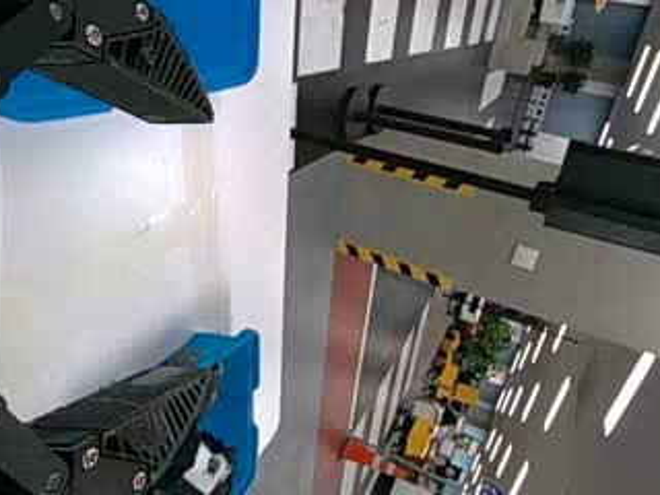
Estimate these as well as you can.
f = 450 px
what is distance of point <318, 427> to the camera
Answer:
about 392.1 cm
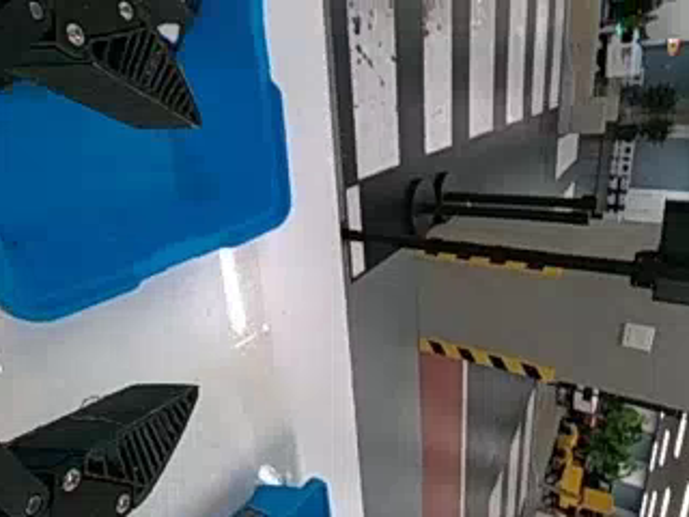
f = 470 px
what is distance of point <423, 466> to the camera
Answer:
about 324.0 cm
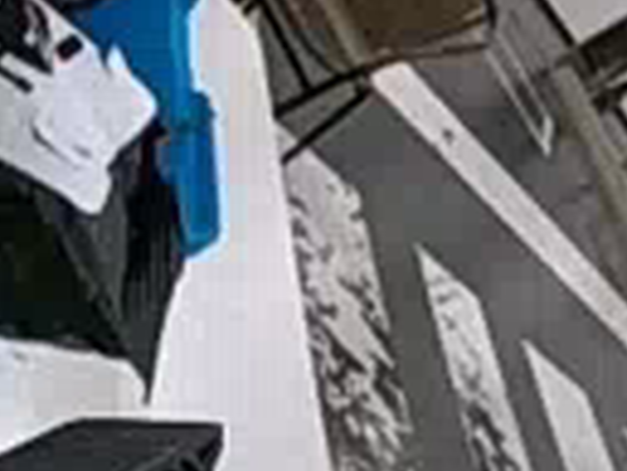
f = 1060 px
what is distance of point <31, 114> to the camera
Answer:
about 35.1 cm
